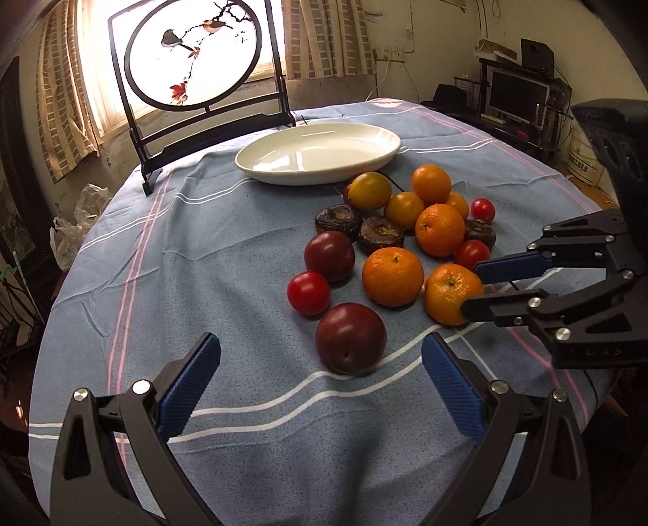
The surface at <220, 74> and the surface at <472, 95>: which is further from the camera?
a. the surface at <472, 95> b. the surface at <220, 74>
a. the surface at <472, 95>
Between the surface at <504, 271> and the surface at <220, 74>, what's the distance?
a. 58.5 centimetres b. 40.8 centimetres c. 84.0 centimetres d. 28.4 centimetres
a. 58.5 centimetres
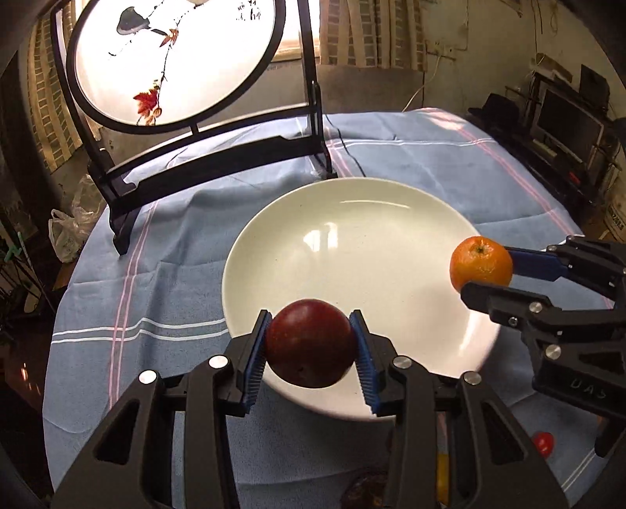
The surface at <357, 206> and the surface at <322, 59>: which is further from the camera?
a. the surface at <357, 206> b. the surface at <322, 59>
b. the surface at <322, 59>
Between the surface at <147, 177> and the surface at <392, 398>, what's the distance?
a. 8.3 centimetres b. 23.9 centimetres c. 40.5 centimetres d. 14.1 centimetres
c. 40.5 centimetres
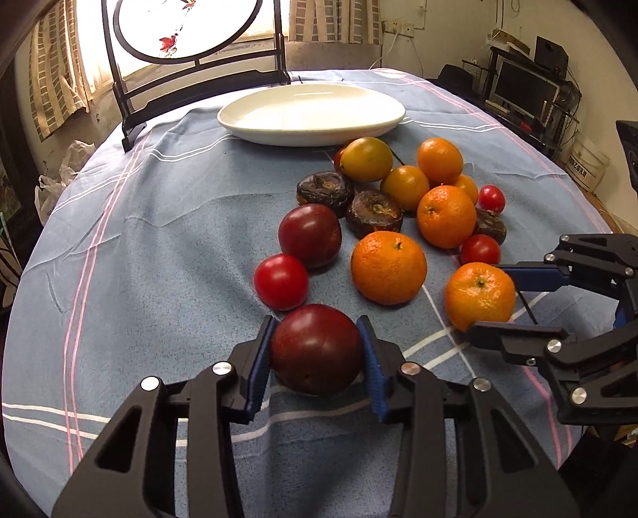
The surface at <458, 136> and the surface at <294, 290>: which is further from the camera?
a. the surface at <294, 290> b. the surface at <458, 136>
b. the surface at <458, 136>
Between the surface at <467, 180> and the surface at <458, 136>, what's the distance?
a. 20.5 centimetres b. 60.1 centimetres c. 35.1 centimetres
a. 20.5 centimetres
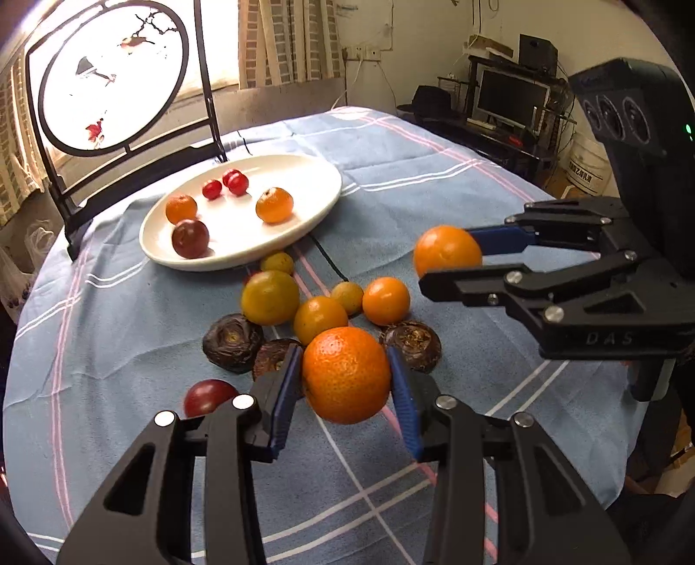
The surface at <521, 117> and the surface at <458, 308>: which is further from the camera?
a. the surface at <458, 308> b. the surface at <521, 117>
b. the surface at <521, 117>
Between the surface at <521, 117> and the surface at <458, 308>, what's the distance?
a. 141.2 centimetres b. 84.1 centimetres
a. 141.2 centimetres
